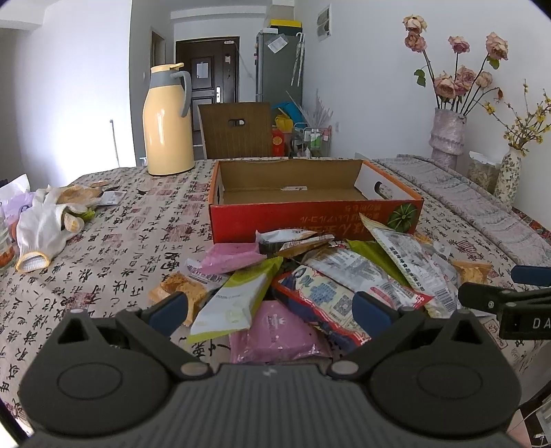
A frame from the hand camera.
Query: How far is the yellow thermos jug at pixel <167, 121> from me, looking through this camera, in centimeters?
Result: About 59.1 cm
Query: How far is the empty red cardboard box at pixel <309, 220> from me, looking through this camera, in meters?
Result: About 0.343 m
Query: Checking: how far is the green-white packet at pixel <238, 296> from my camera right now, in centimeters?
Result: About 22.1 cm
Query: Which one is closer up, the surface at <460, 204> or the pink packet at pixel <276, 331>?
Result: The pink packet at pixel <276, 331>
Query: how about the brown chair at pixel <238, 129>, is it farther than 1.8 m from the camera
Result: Nope
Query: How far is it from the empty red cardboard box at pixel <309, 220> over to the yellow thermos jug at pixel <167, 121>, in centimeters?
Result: About 48.8 cm
